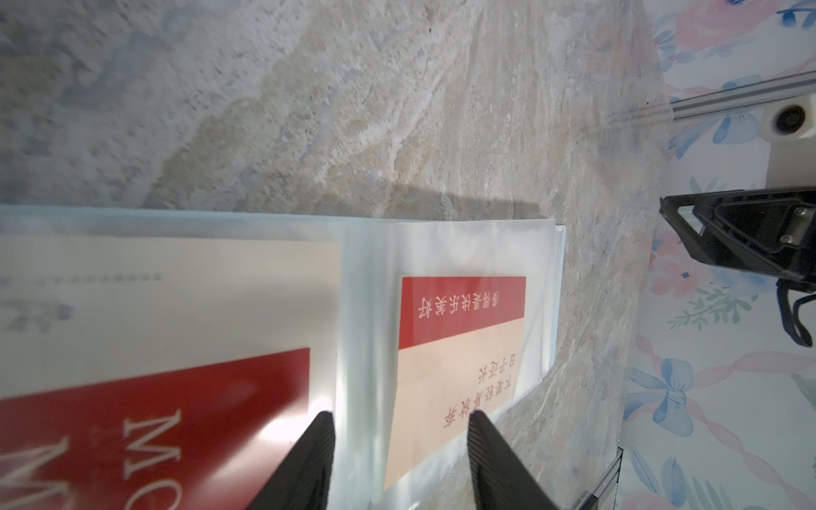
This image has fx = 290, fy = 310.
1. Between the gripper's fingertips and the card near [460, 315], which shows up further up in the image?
the card near [460, 315]
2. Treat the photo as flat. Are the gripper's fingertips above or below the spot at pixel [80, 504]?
above
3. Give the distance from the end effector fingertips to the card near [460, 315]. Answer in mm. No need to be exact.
80
